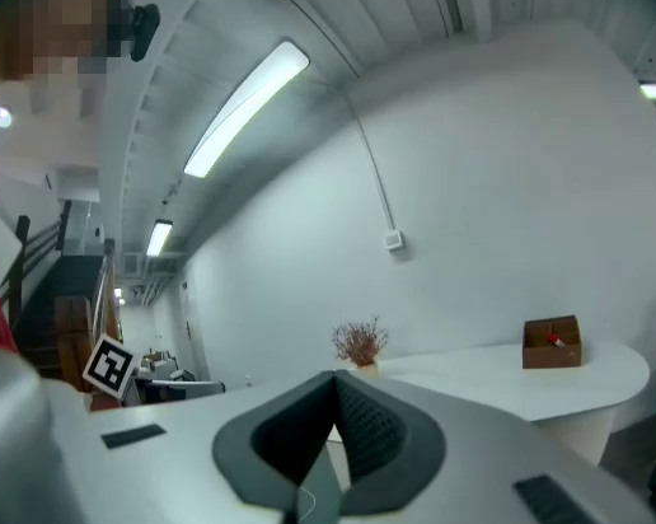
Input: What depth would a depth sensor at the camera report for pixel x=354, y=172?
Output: 1.14 meters
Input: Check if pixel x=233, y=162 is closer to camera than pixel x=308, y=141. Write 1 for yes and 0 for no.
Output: 0
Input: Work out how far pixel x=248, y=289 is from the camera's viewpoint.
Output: 1.76 meters
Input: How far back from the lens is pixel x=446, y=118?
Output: 0.81 meters
